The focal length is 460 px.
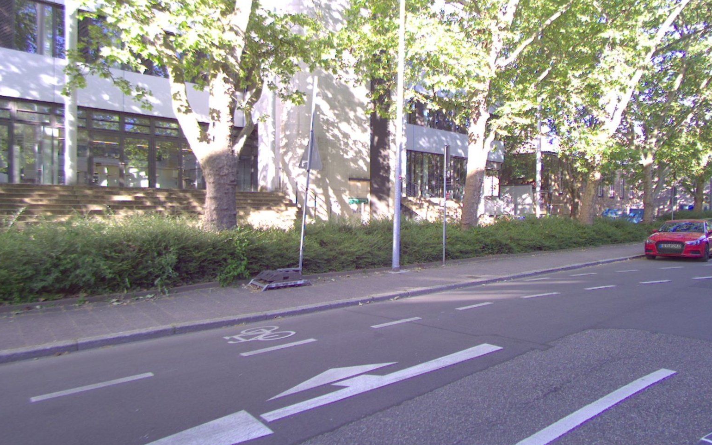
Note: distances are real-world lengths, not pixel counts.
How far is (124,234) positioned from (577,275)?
10.3m

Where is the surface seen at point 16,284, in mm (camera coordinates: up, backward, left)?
(-874, -6627, 4946)

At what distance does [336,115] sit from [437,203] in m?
7.93

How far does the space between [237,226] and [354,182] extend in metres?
10.8

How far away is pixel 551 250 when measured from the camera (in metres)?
17.0

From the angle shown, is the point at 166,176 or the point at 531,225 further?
the point at 166,176

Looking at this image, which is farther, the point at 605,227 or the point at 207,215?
the point at 605,227

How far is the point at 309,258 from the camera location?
10016 millimetres

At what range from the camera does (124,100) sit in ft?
62.6

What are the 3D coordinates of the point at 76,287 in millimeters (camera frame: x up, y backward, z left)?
(-1000, -7270, 4469)

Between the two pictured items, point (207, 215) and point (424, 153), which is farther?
point (424, 153)

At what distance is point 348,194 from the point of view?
21060 millimetres

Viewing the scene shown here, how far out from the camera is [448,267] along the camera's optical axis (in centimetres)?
1202

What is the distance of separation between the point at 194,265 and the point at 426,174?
26.8 metres

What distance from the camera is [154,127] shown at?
20.2 m

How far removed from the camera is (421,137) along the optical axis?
3154cm

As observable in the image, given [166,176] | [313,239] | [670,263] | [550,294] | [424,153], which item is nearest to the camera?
[550,294]

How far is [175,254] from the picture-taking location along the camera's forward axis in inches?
305

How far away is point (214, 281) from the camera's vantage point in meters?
8.48

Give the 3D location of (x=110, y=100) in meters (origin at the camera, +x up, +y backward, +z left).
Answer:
(4.88, -18.77, 10.21)

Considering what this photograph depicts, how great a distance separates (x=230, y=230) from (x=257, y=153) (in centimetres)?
1285

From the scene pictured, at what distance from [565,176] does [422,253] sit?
34825 mm

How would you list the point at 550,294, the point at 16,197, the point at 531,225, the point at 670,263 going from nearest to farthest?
1. the point at 550,294
2. the point at 16,197
3. the point at 670,263
4. the point at 531,225
